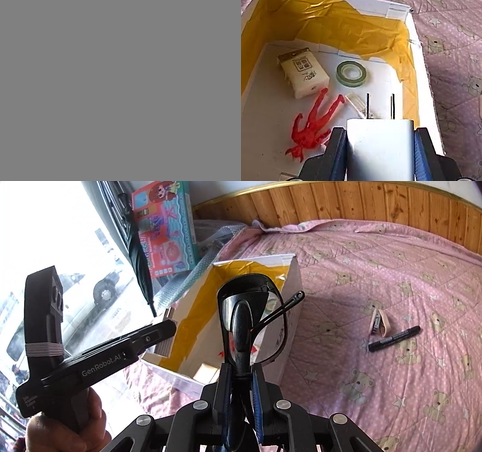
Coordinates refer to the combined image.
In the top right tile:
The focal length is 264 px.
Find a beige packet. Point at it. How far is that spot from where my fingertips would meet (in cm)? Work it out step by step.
Where the fingertips would meet: at (378, 135), depth ≈ 13.1 cm
Beige packet: at (303, 74), depth ≈ 37.2 cm
Ahead = object depth − fingertip depth = 37.2 − 13.1 = 24.1 cm
Right of the fingertips ≈ -11.0 cm
Down from the fingertips ≈ -2.3 cm
Straight-line distance = √(ahead² + right² + down²) = √(24.1² + (-11.0)² + (-2.3)²) = 26.6 cm
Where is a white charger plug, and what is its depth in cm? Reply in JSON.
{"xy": [379, 166], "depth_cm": 11.1}
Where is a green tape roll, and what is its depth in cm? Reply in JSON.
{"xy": [352, 72], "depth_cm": 42.5}
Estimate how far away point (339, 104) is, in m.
0.381
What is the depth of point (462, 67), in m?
0.518
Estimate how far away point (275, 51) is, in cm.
41.0
